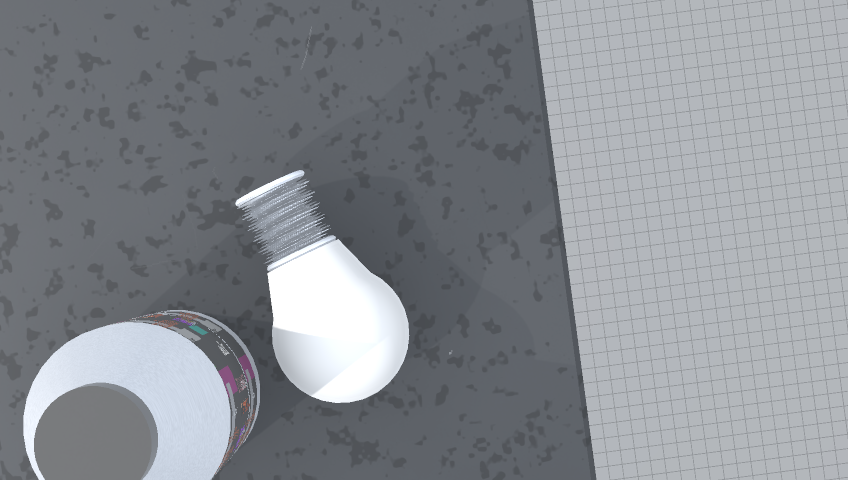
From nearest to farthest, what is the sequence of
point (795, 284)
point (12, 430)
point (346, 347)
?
1. point (346, 347)
2. point (12, 430)
3. point (795, 284)

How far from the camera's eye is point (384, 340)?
66.7 cm

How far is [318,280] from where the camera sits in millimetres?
668

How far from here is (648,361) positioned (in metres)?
1.489

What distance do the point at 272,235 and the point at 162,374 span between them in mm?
123

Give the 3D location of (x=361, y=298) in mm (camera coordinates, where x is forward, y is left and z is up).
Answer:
(667, 20, -19)

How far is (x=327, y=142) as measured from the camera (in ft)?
2.320

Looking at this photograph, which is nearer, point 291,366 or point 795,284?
point 291,366

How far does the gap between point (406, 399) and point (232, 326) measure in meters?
0.064

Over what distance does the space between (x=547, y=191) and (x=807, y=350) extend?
2.697ft

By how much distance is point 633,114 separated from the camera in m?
1.490

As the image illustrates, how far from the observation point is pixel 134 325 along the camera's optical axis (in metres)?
0.581

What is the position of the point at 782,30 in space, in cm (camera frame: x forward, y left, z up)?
(149.0, -25.8, 15.1)

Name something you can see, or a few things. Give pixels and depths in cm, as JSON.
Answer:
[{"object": "bottle", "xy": [143, 401], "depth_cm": 54.7}]

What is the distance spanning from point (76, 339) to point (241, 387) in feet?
0.250

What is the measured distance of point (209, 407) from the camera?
1.884 ft

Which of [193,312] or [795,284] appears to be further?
[795,284]

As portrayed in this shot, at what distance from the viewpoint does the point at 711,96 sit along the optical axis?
4.887 ft
